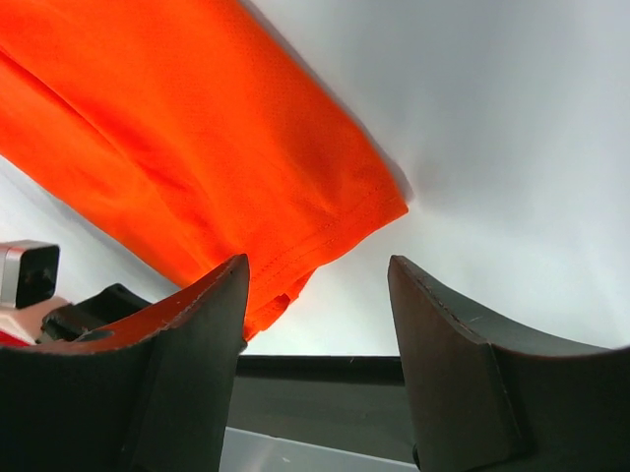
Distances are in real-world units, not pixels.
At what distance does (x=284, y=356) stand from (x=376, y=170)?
7.91 inches

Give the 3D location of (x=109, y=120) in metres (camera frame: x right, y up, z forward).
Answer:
(-0.119, 0.064, 0.224)

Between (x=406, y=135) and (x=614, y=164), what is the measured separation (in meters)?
0.081

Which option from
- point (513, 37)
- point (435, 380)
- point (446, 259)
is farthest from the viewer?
point (446, 259)

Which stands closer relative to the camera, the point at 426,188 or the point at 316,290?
the point at 426,188

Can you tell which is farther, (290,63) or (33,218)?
(33,218)

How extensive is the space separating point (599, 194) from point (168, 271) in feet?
0.956

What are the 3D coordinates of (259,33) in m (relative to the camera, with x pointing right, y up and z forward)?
(-0.023, 0.084, 0.164)

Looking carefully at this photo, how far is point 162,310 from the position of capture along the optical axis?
0.303 feet

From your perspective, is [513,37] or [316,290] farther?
[316,290]

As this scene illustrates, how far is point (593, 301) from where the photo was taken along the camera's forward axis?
17.8 centimetres

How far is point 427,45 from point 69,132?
0.232 meters

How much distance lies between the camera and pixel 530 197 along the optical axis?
163 mm

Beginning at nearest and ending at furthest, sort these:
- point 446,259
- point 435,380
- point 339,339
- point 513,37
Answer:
point 435,380 → point 513,37 → point 446,259 → point 339,339

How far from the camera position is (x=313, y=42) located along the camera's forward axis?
0.162m

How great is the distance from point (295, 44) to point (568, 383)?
16.0 cm

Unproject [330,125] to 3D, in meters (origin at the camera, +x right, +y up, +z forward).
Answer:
(0.008, 0.048, 0.177)

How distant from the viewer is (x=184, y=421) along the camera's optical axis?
3.33 inches

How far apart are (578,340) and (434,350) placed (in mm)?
152

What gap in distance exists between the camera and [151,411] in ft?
0.224

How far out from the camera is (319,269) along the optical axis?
0.803 feet

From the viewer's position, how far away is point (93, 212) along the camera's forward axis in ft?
1.002

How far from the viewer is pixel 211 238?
24.4 cm
